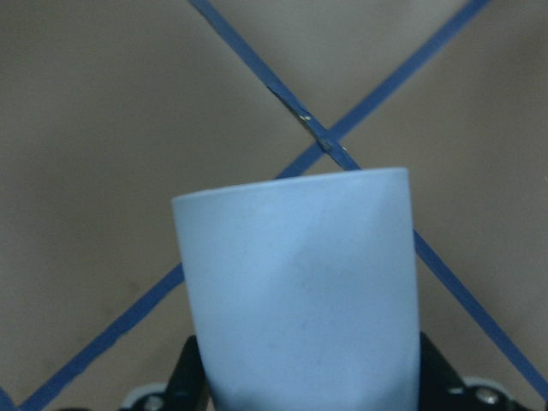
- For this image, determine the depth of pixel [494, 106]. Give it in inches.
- 11.1 in.
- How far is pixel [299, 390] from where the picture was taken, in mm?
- 120 mm.
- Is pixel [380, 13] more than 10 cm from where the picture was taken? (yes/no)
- Yes.
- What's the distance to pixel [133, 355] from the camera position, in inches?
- 9.0 in.
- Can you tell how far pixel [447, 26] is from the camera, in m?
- 0.280 m.
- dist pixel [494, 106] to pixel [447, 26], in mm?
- 66 mm.
